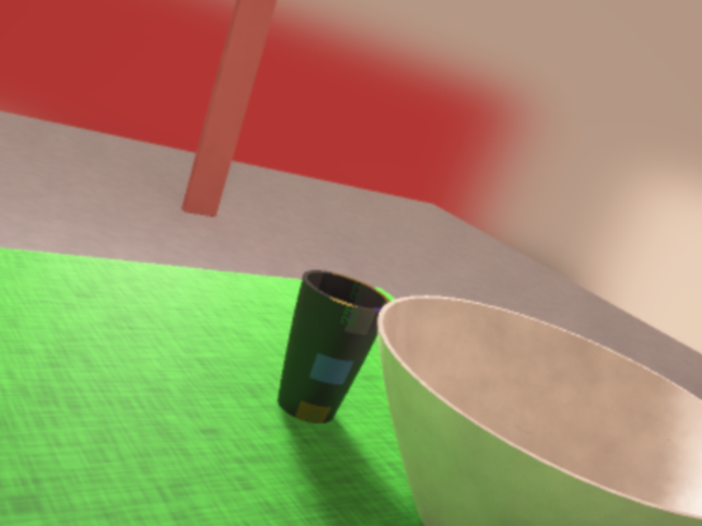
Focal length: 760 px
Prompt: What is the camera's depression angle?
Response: Roughly 15 deg

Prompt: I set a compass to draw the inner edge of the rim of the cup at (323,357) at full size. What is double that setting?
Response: Roughly 5.5 centimetres

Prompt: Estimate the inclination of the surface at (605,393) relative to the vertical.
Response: Roughly 28 deg

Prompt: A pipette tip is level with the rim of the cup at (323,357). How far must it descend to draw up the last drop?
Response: Roughly 8.4 centimetres

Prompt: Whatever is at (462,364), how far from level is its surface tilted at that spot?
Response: Roughly 60 deg

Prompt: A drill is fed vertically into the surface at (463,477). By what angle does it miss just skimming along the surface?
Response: Roughly 30 deg

